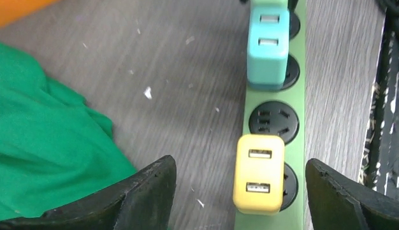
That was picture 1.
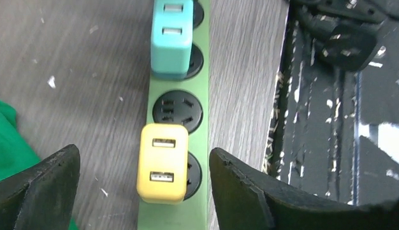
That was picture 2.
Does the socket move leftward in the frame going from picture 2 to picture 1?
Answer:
no
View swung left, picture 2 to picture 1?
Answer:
yes
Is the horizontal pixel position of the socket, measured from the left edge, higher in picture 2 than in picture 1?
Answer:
no
